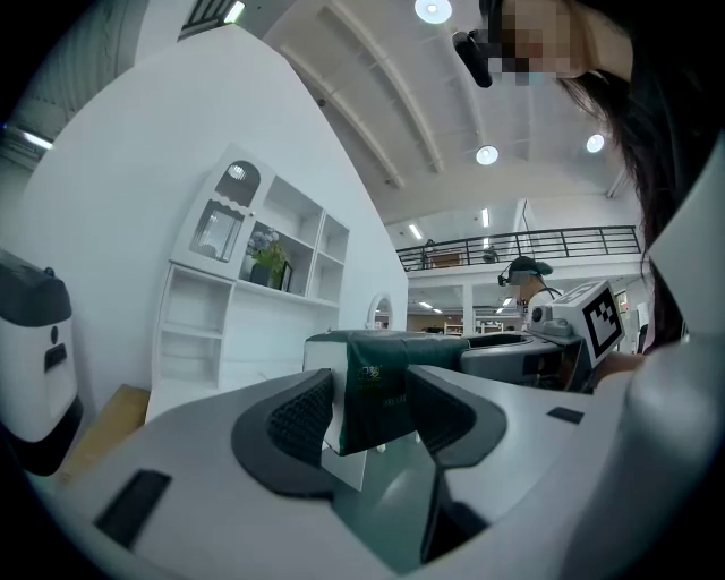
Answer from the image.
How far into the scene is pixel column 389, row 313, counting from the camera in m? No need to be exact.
2.3 metres
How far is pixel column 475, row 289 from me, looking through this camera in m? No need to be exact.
4.3 metres
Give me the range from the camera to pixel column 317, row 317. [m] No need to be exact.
1.3 metres
